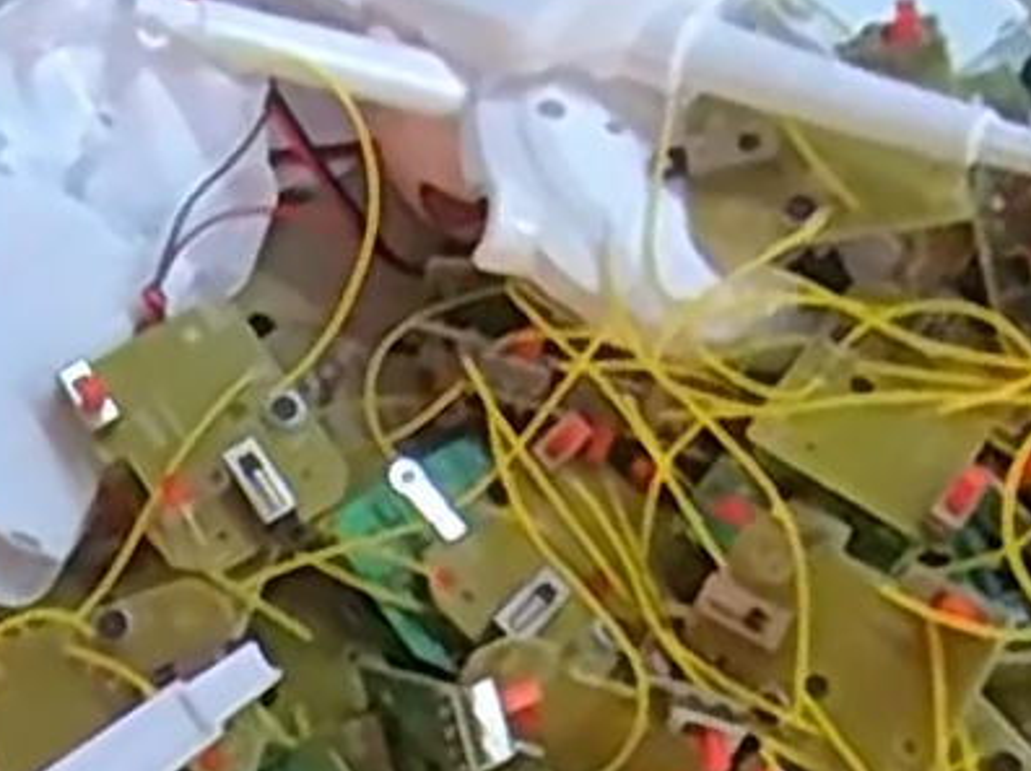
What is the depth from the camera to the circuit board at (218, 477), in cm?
32.2
